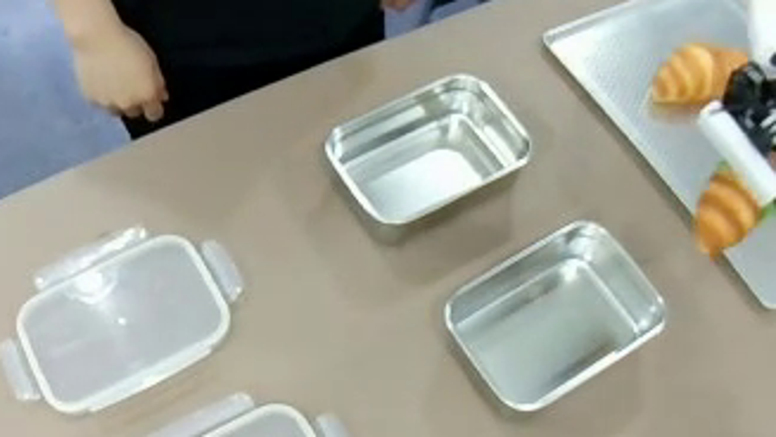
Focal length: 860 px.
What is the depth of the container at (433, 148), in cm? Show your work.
Actual size ~ 11.7 cm
Opposite edges: (401, 99), (457, 201)
Apparent size = sqrt((457 - 401)**2 + (201 - 99)**2) = 116 px
Depth = focal length * actual size / apparent size = 860 * 11.7 / 116 = 86.7 cm
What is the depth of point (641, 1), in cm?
98.3
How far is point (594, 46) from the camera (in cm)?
96.2
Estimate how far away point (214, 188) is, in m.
0.859
